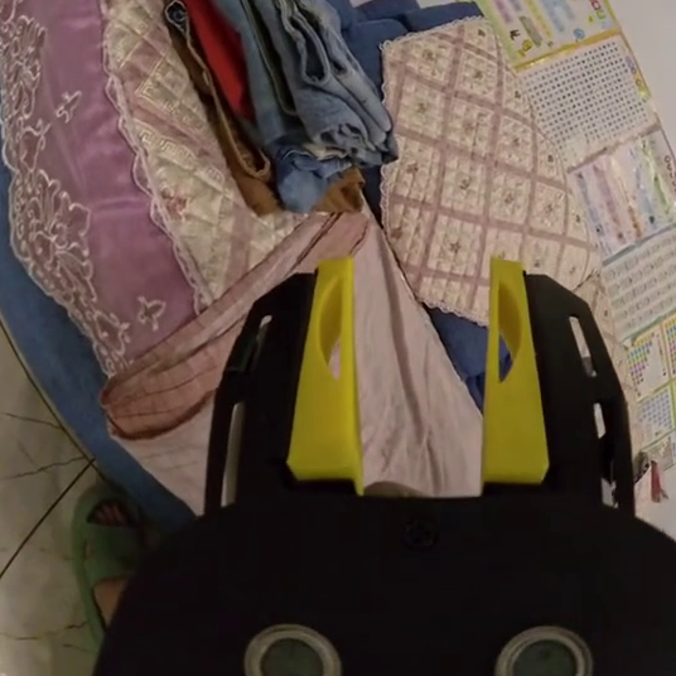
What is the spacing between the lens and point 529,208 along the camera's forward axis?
1142 mm

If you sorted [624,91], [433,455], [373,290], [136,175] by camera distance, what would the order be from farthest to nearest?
[624,91] > [373,290] > [433,455] > [136,175]

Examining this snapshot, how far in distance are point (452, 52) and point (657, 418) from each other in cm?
304.1

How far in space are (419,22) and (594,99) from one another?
1.140 metres

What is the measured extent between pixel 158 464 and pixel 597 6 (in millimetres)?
2550

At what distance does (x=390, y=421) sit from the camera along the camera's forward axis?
57.8 cm

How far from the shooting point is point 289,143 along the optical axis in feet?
1.426

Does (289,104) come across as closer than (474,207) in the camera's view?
Yes

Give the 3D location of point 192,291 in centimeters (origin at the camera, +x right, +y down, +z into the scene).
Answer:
(-16.9, -4.6, 40.0)

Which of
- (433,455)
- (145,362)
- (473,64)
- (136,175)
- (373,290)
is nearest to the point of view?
(136,175)

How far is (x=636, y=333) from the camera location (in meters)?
1.824

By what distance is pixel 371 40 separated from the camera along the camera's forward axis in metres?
0.908

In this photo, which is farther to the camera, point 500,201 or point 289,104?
point 500,201

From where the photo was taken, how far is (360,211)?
0.910 metres

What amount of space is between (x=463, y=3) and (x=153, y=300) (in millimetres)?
1610

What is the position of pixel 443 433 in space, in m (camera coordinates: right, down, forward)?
(0.233, 0.227, 0.796)

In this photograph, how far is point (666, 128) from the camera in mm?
1183

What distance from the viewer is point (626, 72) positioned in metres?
1.115

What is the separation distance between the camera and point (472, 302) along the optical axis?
120.5 cm

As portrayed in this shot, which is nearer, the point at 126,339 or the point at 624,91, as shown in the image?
the point at 126,339

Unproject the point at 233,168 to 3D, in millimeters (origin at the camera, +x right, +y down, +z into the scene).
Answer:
(-156, -227, 458)

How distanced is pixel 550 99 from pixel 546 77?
12.2cm

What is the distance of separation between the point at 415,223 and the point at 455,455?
2.373ft
